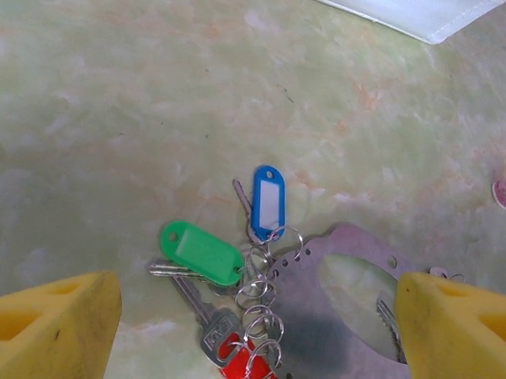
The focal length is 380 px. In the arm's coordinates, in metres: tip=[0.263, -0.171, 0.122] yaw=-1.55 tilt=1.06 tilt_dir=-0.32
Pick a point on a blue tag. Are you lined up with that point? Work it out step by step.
Blue tag: pixel (268, 201)
Where the gripper would land if lowered straight down: (139, 295)
Error right in the picture: about 0.069 m
Error up in the picture: about 0.059 m
Picture right, in the arm's axes = (cos(yaw), sin(yaw)) = (cos(-1.55), sin(-1.55)) = (0.021, -1.000)
Picture up, in the arm's axes = (-sin(yaw), cos(yaw)) = (1.000, 0.021)
Move = error right * picture right + error up * picture up = 0.069 * (0.021, -1.000) + 0.059 * (1.000, 0.021) = (0.060, -0.068) m
Goal = tip + move = (0.263, -0.171) + (0.060, -0.068) = (0.323, -0.239) m
Distance to move = sqrt(0.060^2 + (-0.068)^2) = 0.091 m
Lined up (within 0.02 m)? 0.091 >= 0.02, so no
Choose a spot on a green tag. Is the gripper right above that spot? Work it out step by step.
Green tag: pixel (201, 251)
Where the gripper would land if lowered straight down: (139, 295)
Error right in the picture: about 0.027 m
Error up in the picture: about 0.023 m
Picture right, in the arm's axes = (cos(yaw), sin(yaw)) = (cos(-1.55), sin(-1.55)) = (0.021, -1.000)
Picture up, in the arm's axes = (-sin(yaw), cos(yaw)) = (1.000, 0.021)
Move = error right * picture right + error up * picture up = 0.027 * (0.021, -1.000) + 0.023 * (1.000, 0.021) = (0.024, -0.027) m
Goal = tip + move = (0.263, -0.171) + (0.024, -0.027) = (0.287, -0.198) m
Distance to move = sqrt(0.024^2 + (-0.027)^2) = 0.036 m
Lined up (within 0.02 m)? 0.036 >= 0.02, so no
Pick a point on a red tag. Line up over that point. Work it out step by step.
Red tag: pixel (241, 355)
Where the gripper would land if lowered straight down: (139, 295)
Error right in the picture: about 0.055 m
Error up in the picture: about -0.025 m
Picture right, in the arm's axes = (cos(yaw), sin(yaw)) = (cos(-1.55), sin(-1.55)) = (0.021, -1.000)
Picture up, in the arm's axes = (-sin(yaw), cos(yaw)) = (1.000, 0.021)
Move = error right * picture right + error up * picture up = 0.055 * (0.021, -1.000) + (-0.025) * (1.000, 0.021) = (-0.024, -0.056) m
Goal = tip + move = (0.263, -0.171) + (-0.024, -0.056) = (0.239, -0.227) m
Distance to move = sqrt((-0.024)^2 + (-0.056)^2) = 0.061 m
Already lined up (within 0.02 m)? 0.061 >= 0.02, so no
